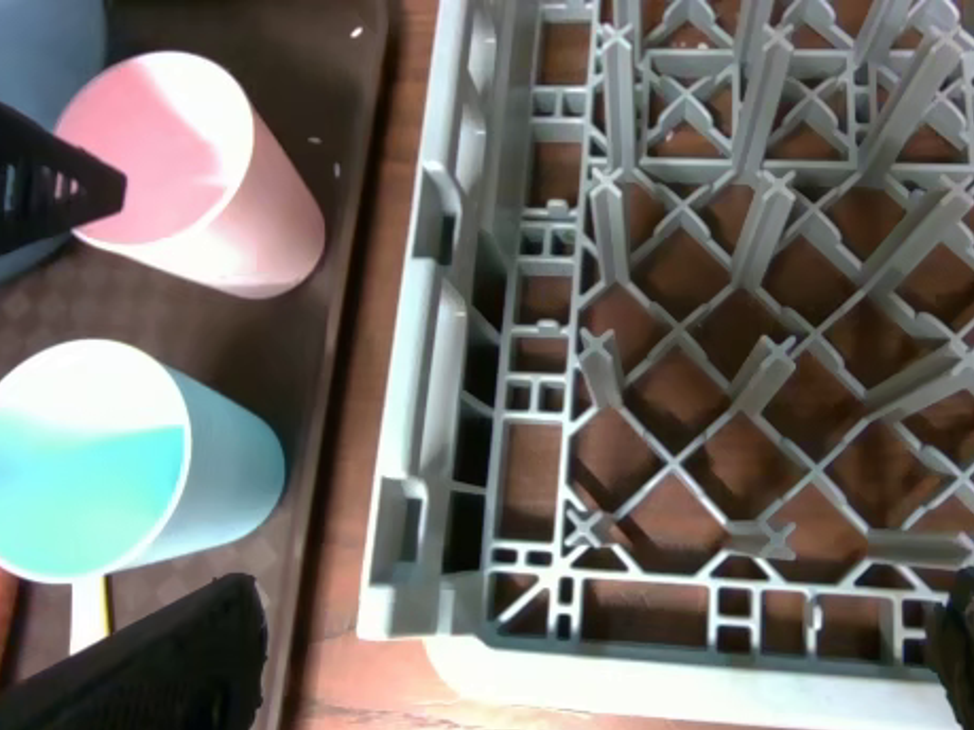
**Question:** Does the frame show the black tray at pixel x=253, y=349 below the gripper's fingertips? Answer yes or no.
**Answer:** No

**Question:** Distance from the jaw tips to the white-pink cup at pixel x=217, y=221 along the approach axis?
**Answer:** About 0.163m

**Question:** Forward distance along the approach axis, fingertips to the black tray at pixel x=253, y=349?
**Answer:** About 0.214m

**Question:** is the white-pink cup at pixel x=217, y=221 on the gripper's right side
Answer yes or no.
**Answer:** No

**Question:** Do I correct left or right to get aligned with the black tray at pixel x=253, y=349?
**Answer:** Left

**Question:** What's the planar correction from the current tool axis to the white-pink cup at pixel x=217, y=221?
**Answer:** 0.128m to the left / 0.023m up

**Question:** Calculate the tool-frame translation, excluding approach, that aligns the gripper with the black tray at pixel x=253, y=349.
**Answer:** 0.153m to the left / 0.045m down

